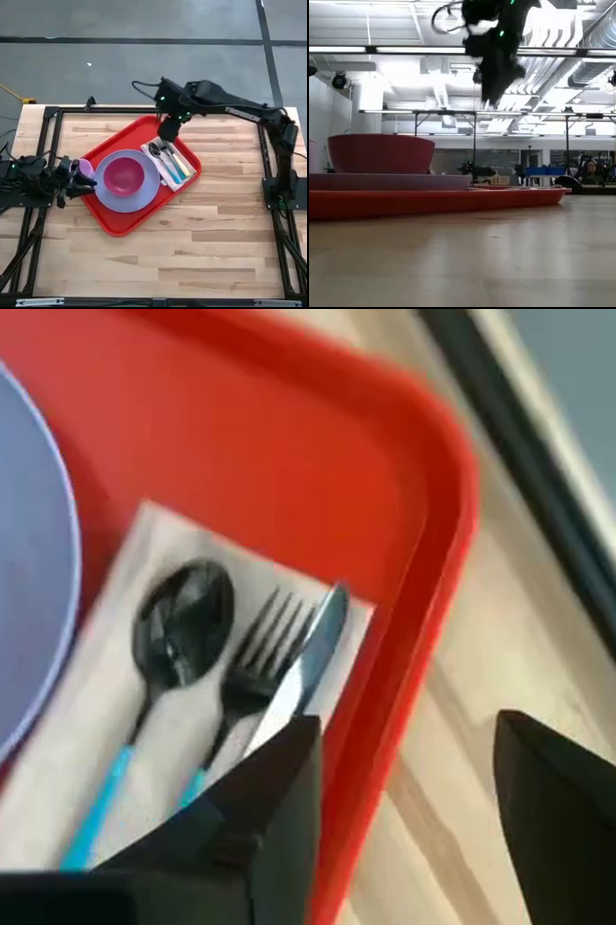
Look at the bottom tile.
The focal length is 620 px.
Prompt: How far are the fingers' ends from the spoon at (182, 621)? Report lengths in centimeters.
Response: 18.7

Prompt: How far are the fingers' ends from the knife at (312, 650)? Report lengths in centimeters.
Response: 18.8

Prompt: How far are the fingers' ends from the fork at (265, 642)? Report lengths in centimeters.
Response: 18.8

